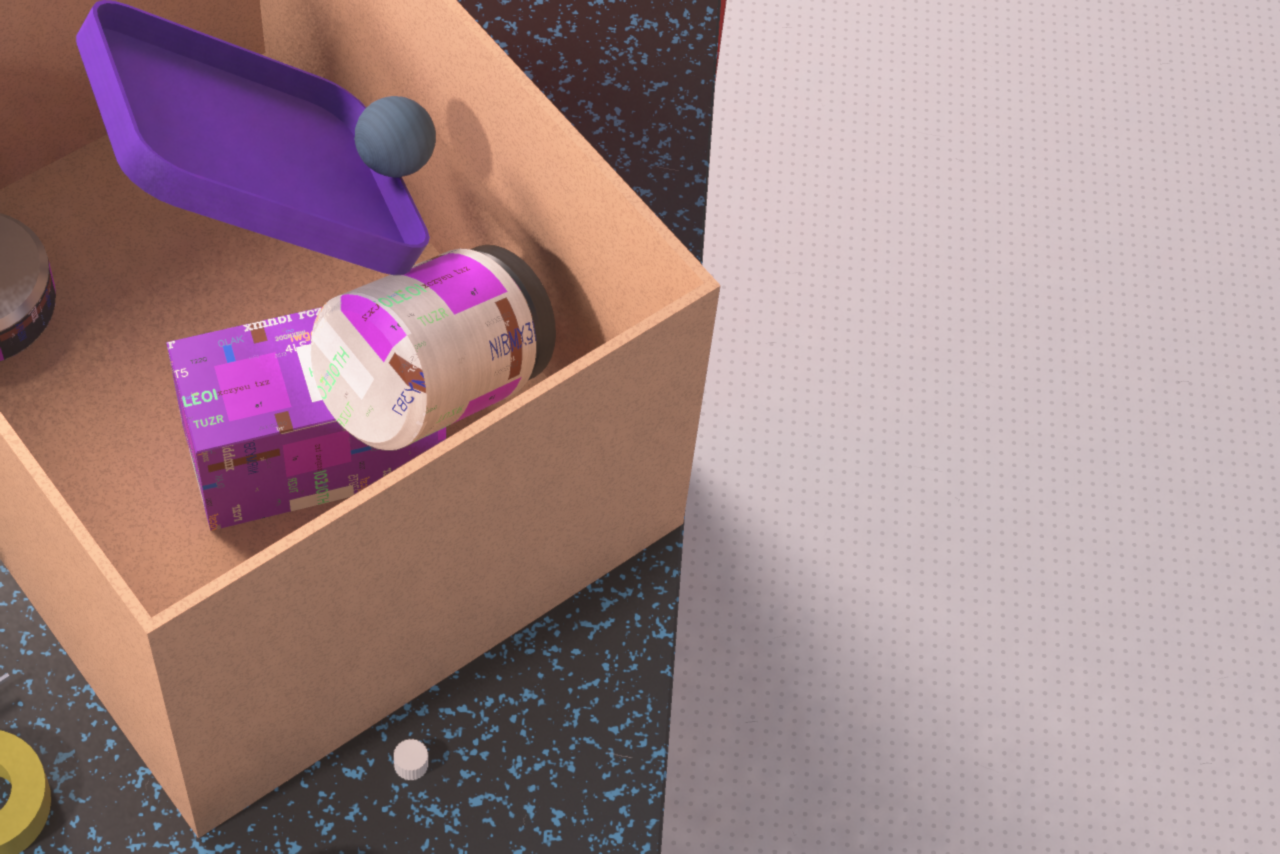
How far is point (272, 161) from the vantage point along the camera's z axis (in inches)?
45.25

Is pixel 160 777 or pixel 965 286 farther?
pixel 965 286

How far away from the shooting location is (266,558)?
3.257 ft

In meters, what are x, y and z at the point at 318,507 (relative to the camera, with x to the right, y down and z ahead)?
(-0.169, 0.042, 1.255)

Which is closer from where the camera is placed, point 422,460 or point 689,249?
point 422,460

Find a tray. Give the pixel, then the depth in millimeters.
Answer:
[244, 139], 1150 millimeters

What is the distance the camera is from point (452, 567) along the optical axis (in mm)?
1117

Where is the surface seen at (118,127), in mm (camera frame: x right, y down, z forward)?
(-235, -135, 1074)

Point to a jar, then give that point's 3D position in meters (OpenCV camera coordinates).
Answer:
[431,344], at (-0.097, -0.039, 1.115)

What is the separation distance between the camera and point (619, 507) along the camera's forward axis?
119.4 cm

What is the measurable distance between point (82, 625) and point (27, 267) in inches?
10.08

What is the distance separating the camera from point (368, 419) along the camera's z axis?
3.733ft

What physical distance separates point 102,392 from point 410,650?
0.252 meters

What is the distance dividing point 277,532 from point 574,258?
21.7 centimetres

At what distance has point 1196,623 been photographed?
211.2cm

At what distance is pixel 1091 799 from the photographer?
6.619 ft

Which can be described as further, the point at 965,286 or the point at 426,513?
the point at 965,286

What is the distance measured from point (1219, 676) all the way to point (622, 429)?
3.642 feet

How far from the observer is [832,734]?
2034 millimetres
